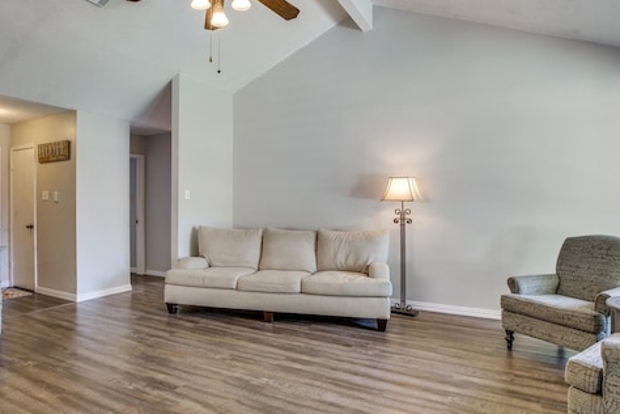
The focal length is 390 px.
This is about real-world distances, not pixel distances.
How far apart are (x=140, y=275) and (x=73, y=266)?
164 centimetres

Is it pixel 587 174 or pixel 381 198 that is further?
pixel 381 198

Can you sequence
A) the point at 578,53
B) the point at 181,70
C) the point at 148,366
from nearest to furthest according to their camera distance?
1. the point at 148,366
2. the point at 578,53
3. the point at 181,70

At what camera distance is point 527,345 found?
3441 millimetres

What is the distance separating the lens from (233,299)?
3.92 meters

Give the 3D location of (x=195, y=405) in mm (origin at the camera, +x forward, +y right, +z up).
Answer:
(2262, -671, -1149)

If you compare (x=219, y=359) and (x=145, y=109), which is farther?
(x=145, y=109)

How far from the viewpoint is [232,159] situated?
5.34 m

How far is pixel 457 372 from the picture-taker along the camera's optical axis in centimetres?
284

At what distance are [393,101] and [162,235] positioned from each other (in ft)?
13.0

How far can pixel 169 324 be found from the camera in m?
3.74

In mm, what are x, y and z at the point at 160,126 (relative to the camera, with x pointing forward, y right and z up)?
(5456, -2168, 1160)

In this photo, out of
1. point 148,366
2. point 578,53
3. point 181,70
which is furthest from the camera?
point 181,70

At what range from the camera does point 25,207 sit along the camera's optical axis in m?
4.98

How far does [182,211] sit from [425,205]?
274 cm

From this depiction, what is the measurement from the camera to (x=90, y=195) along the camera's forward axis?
4.63 metres

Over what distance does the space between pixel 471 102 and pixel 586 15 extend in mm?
1162

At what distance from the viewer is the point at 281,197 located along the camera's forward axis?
5.08 meters

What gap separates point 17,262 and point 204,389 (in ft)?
14.1

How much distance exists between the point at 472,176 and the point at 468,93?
0.86 meters

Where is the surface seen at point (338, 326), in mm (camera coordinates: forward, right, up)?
(3807, 252, -1135)

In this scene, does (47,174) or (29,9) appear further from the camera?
(47,174)

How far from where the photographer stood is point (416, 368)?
9.48ft
